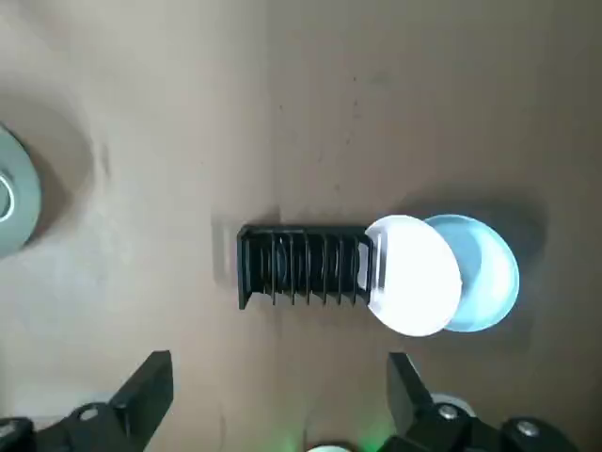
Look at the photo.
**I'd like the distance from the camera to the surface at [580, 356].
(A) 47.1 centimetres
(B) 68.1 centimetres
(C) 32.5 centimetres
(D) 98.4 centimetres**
(B) 68.1 centimetres

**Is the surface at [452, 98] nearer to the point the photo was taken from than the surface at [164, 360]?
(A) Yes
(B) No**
(B) No

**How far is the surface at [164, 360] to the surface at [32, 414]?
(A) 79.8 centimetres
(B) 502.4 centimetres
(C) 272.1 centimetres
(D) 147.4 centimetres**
(A) 79.8 centimetres

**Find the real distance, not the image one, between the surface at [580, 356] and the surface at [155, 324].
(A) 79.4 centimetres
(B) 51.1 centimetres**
(A) 79.4 centimetres

